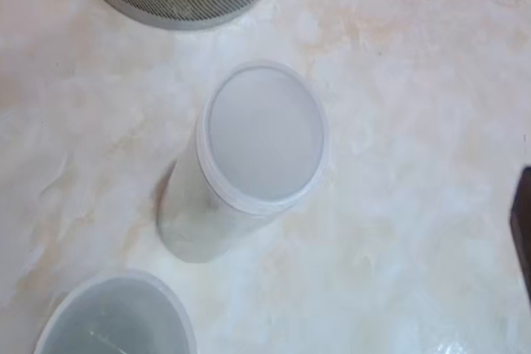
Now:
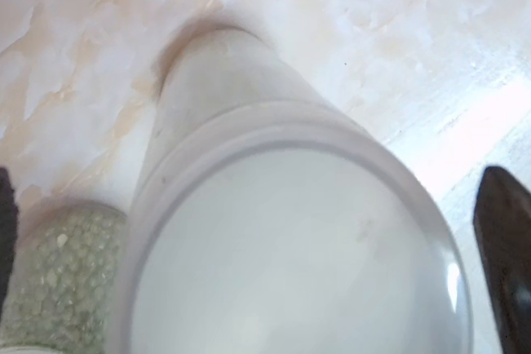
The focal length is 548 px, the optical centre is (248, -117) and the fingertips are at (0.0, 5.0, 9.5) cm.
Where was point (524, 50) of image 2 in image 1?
[399, 173]
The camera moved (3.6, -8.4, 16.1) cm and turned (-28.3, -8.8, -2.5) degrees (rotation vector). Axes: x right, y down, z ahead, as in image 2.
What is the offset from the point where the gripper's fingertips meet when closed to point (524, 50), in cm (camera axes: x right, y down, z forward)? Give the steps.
Match in image 1: (399, 173)
Lens distortion: small, but non-square pixels can throw off triangulation
Estimated depth: about 27.7 cm
Right of the camera: about 14.0 cm
Down from the camera: about 7.9 cm
Offset = (right, down, depth) - fingertips = (14.0, 7.9, 27.7) - (0.0, 5.0, 9.5) = (14.0, 2.9, 18.2) cm
Between the fingers? no
